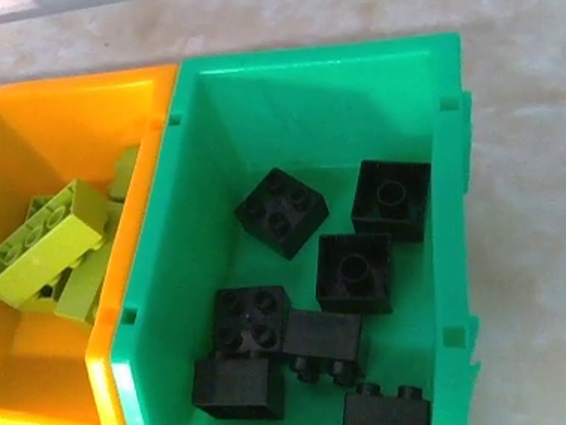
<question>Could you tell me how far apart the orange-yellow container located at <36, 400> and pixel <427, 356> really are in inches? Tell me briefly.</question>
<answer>Just about 7.7 inches.</answer>
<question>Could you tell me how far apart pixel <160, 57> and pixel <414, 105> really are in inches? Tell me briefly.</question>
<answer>Just about 7.9 inches.</answer>
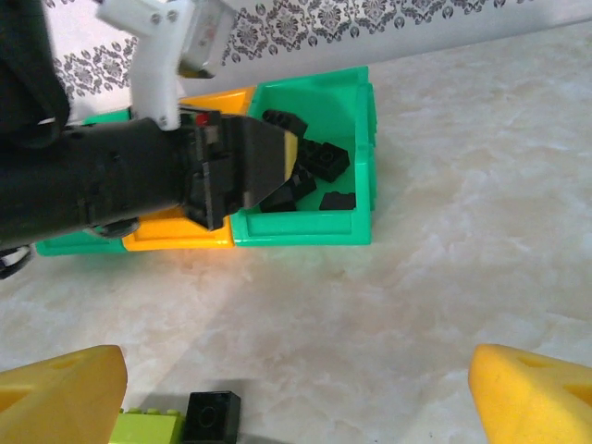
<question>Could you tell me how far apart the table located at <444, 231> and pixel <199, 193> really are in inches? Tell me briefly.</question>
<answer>Just about 8.3 inches.</answer>
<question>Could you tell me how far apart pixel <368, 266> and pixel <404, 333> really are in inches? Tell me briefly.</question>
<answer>Just about 2.5 inches.</answer>
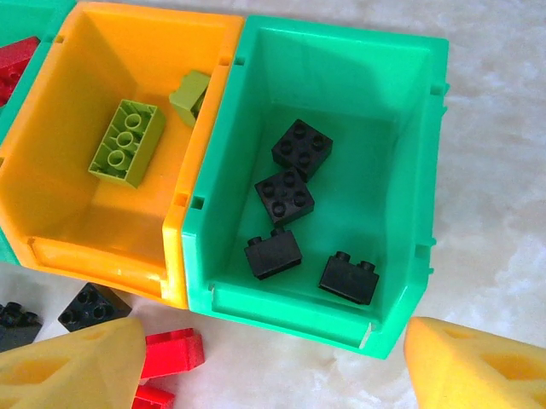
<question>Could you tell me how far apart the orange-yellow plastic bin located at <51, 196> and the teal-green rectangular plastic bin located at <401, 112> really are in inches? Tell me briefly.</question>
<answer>Just about 9.8 inches.</answer>
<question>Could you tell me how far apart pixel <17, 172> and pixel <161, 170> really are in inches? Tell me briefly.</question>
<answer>Just about 3.7 inches.</answer>
